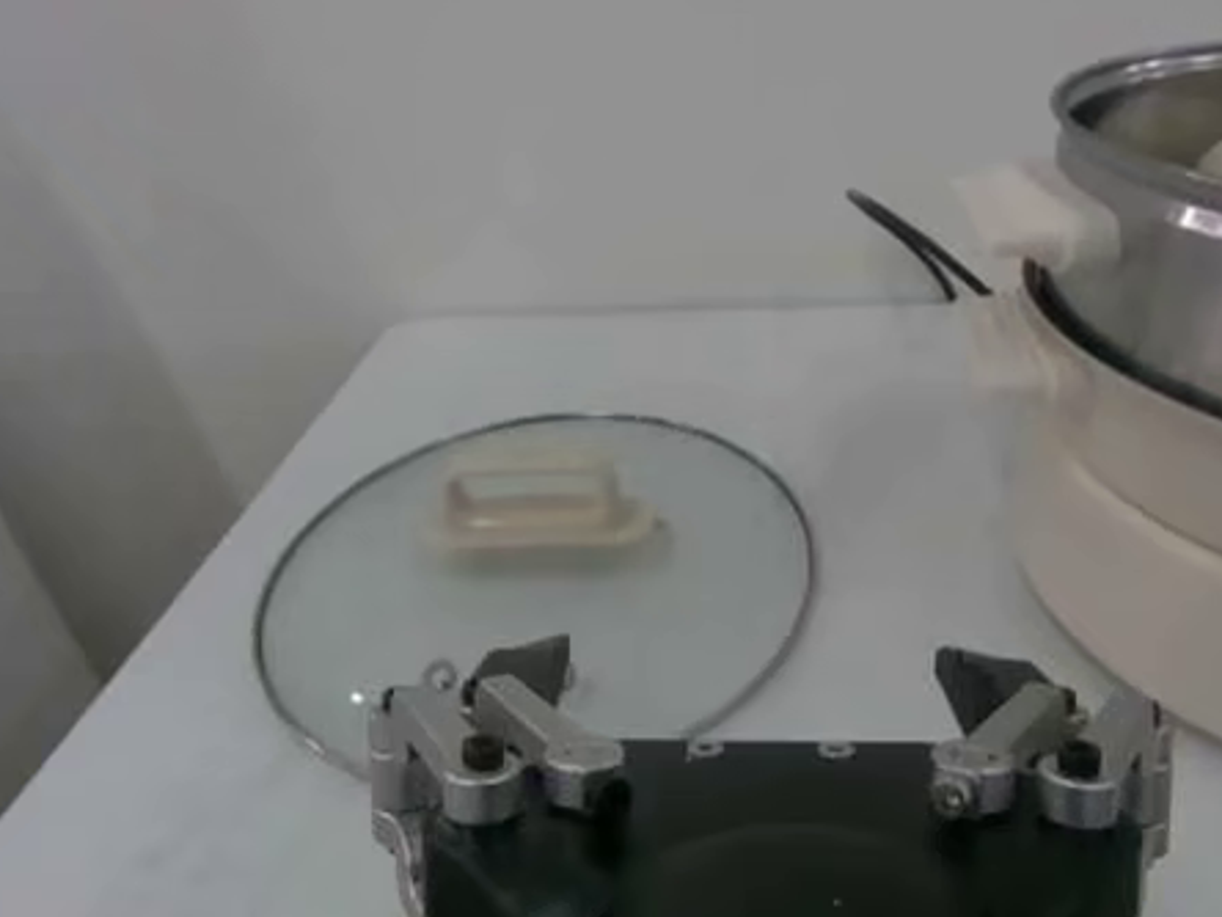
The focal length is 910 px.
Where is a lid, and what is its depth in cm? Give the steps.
Pixel: (606, 530)
Edge pixels: (256, 616), (811, 554)
Span in pixels = √((811 - 256)² + (616 - 554)²) = 558 px
Physical span ≈ 27.8 cm
Depth = focal length · physical span / span in pixels = 910 · 27.8 / 558 = 45.3 cm
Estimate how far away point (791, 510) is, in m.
0.493
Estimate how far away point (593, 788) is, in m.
0.147
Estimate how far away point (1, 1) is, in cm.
62.6
